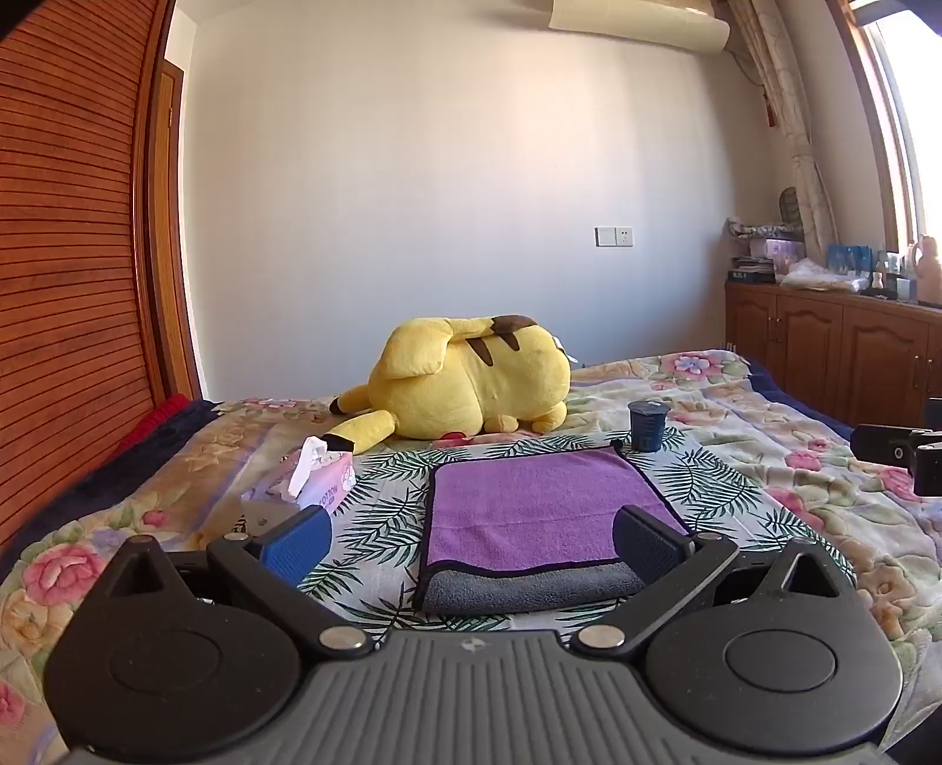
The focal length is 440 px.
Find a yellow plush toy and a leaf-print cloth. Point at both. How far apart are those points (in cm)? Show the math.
Yellow plush toy: pixel (471, 377), depth ≈ 78.2 cm
Leaf-print cloth: pixel (694, 476), depth ≈ 53.1 cm
Offset in the image plane ≈ 33.3 cm
Depth offset = 78.2 - 53.1 = 25.1 cm
Distance = √(offset in the image plane² + depth offset²) = √(33.3² + 25.1²) = 41.7 cm
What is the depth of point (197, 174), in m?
1.453
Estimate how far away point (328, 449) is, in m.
0.668
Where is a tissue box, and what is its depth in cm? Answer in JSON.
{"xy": [312, 480], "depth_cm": 47.9}
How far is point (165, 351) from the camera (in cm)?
78.7
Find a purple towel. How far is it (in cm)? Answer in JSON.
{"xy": [539, 505], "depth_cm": 49.4}
